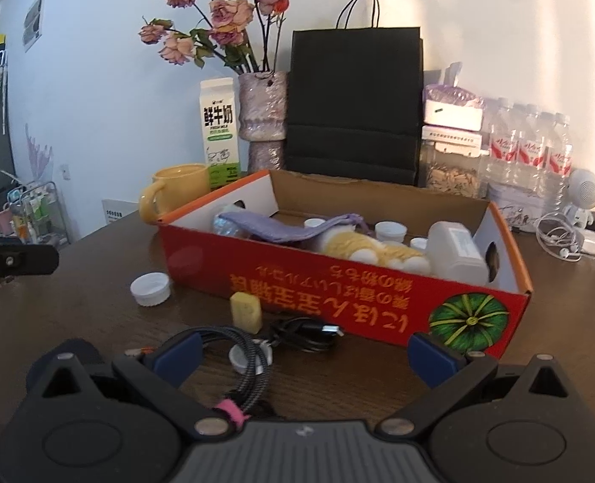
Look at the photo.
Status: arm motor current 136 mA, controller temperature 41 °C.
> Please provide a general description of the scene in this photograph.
The photograph shows a dark wooden table on which various household items are arranged around an open box with assorted contents. Black cables lie in the foreground, while a mug, a carton, flowers in a vase, a dark paper bag and clear bottles stand farther back. A pale wall forms the background, and parts of a dark gripper are visible at the bottom.
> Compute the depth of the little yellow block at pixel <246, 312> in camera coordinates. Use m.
0.245
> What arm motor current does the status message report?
The reported arm motor current is 136 mA.
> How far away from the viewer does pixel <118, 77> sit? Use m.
0.906
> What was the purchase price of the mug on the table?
The photo cannot show that.
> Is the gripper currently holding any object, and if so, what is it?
The gripper does not appear to be holding anything between its jaws.
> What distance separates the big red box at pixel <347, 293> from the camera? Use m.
0.231
